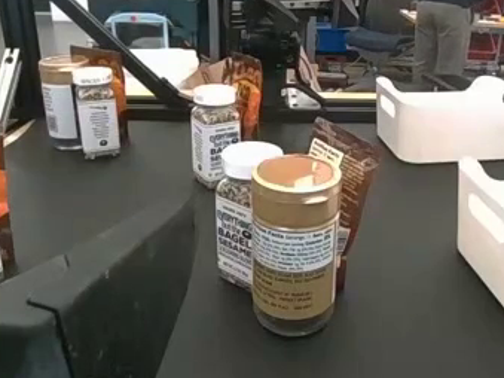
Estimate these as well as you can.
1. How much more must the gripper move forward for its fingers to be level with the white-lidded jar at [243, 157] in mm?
223 mm.
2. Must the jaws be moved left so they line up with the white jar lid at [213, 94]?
Yes.
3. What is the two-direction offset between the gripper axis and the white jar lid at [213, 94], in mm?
Left by 116 mm, then down by 85 mm.
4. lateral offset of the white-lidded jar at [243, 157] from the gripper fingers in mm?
Left by 61 mm.
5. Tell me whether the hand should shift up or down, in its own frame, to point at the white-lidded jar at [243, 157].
Down.
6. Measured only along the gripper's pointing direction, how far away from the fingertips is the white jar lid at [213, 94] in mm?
394 mm.
